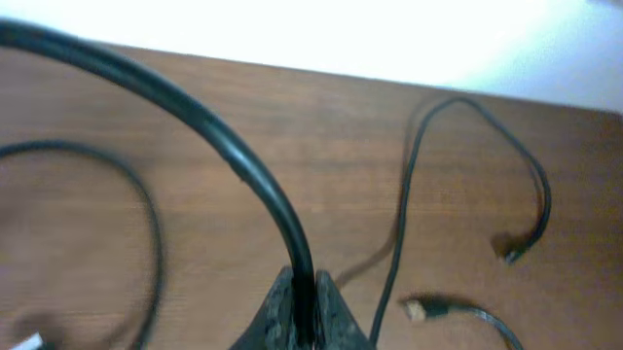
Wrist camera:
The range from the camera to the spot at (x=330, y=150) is 0.283 meters.
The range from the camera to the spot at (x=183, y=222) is 0.229 meters.
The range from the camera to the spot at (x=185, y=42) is 0.273 meters.
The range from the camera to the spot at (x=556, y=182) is 0.341 meters.
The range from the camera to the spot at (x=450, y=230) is 0.284 meters.
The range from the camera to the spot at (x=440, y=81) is 0.343 meters.
